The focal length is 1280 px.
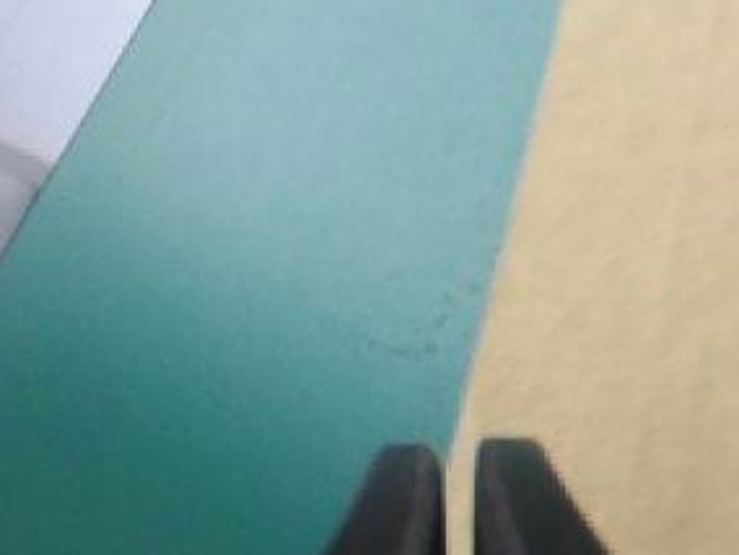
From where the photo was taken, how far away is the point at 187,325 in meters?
0.565

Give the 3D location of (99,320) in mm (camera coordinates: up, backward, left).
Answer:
(-19, -606, 125)

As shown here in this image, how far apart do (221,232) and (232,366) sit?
0.067m

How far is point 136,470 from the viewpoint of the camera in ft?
1.815

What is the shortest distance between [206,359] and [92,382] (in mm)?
72

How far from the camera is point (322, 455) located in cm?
48.9

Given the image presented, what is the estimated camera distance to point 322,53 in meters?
0.571

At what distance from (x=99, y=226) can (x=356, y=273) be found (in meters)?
0.177

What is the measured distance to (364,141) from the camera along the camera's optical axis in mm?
534

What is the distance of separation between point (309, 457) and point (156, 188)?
182mm

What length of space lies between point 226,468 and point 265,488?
0.025 m

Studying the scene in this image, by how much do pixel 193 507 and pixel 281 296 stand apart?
0.296ft

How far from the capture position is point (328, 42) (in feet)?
1.873

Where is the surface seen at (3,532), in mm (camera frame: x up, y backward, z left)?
(-114, -595, 163)

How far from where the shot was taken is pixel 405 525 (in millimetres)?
99

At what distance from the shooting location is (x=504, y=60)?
0.498m

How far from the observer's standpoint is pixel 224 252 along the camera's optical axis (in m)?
0.567

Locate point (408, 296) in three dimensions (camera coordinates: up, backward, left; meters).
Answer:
(-0.007, -0.487, -0.015)
